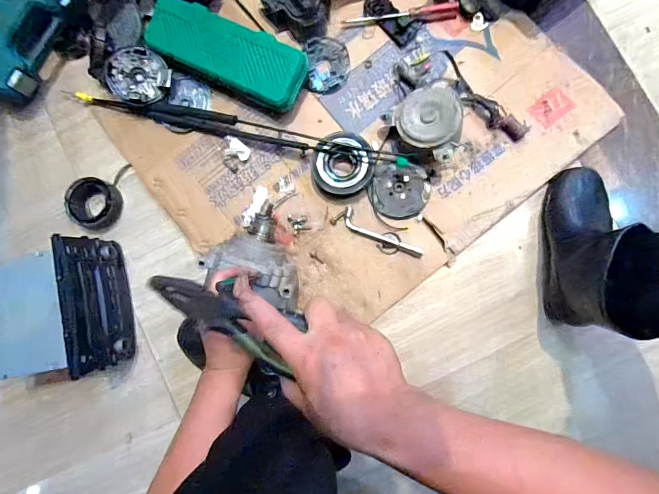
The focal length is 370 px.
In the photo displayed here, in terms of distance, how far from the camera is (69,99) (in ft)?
2.28

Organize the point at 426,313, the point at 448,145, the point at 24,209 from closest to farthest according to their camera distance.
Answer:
the point at 448,145
the point at 426,313
the point at 24,209

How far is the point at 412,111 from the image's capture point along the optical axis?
1.909ft

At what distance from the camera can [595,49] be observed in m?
0.64

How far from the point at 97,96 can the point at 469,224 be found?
716 millimetres

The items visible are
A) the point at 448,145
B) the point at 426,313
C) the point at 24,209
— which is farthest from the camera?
the point at 24,209

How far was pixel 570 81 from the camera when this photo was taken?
615mm

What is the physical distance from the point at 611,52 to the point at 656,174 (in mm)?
222

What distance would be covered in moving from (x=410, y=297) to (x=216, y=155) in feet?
1.38

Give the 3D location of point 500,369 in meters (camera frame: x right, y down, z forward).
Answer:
(0.278, 0.198, 0.605)

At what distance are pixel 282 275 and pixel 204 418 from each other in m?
0.21

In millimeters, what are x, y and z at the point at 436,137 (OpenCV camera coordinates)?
(161, -166, 561)

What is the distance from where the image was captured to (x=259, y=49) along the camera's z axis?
0.61 metres

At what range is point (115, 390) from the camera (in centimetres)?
63.3

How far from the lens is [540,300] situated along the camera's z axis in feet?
2.02

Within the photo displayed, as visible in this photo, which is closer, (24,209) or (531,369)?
(531,369)

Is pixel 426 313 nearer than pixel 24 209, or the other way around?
pixel 426 313

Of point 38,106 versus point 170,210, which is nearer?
point 170,210

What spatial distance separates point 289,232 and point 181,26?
394 mm

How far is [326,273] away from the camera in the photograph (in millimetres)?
634

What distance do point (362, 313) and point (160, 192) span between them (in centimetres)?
42.1

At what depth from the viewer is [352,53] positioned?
0.65 meters

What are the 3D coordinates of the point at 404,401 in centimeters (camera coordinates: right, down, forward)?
(5.7, 11.6, 28.1)
